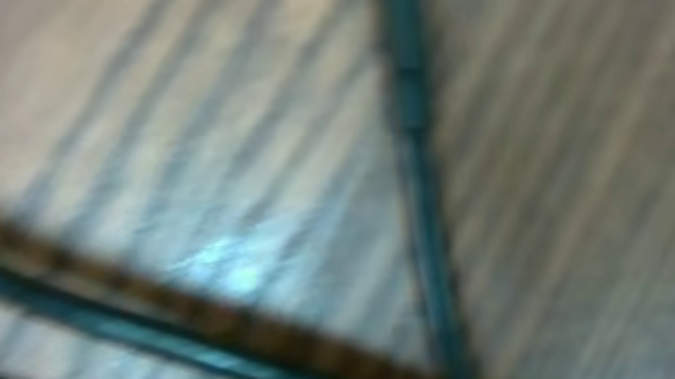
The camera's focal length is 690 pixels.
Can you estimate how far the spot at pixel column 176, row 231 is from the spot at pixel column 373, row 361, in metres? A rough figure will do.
0.03m
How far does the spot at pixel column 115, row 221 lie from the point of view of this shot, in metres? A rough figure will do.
0.10m
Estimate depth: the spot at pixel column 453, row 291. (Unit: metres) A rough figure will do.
0.09m
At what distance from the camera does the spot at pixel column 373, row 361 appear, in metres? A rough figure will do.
0.09m
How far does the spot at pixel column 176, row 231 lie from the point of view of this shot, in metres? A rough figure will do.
0.10m
